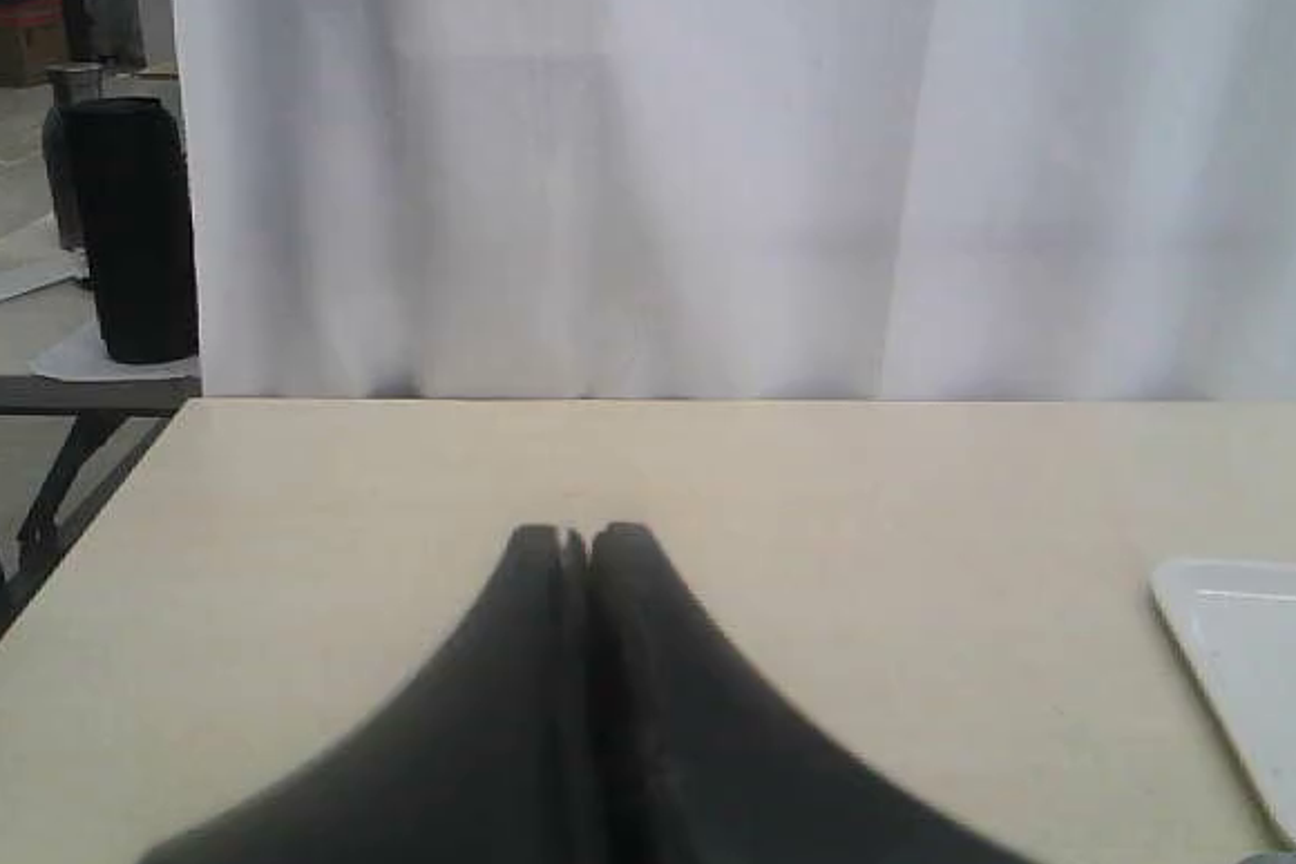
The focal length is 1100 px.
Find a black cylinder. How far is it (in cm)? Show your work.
Location: (124, 144)
Endpoints: (115, 98), (162, 359)
Span in the image = √((162 − 115)² + (359 − 98)²) = 265 px
Physical span ≈ 17.5 cm
Depth = focal length × physical span / span in the image = 1100 × 17.5 / 265 = 72.6 cm
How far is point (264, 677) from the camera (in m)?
0.458
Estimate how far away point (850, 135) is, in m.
0.640
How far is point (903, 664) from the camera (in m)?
0.473
